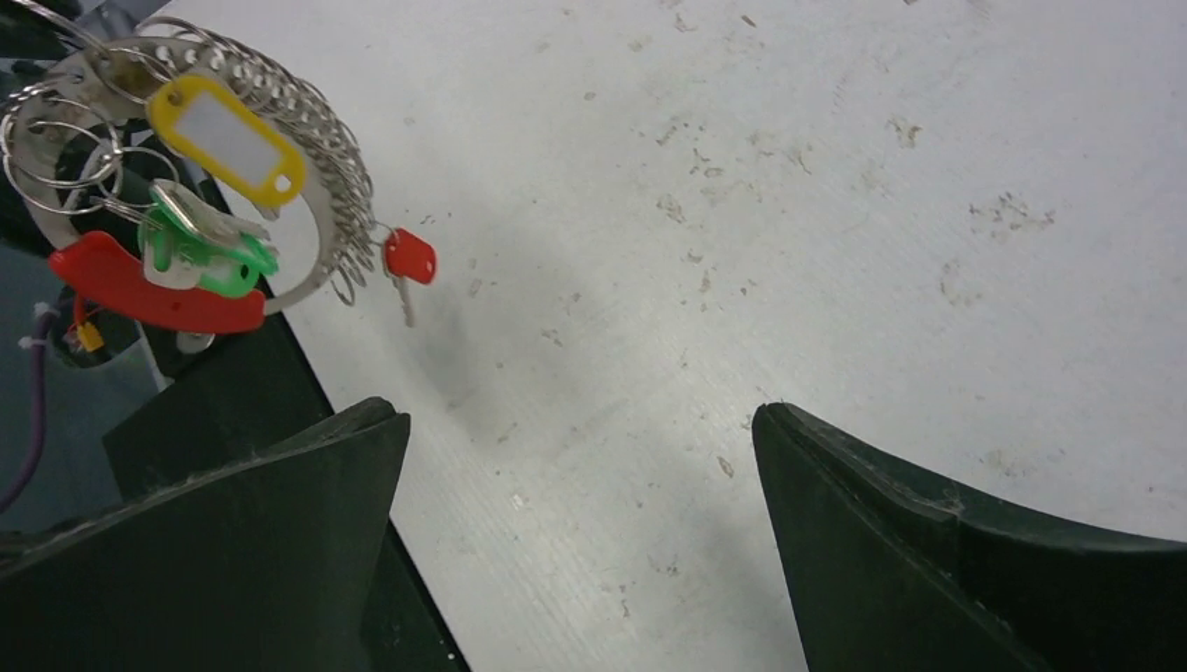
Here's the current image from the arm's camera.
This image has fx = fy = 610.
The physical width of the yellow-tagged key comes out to 23 millimeters.
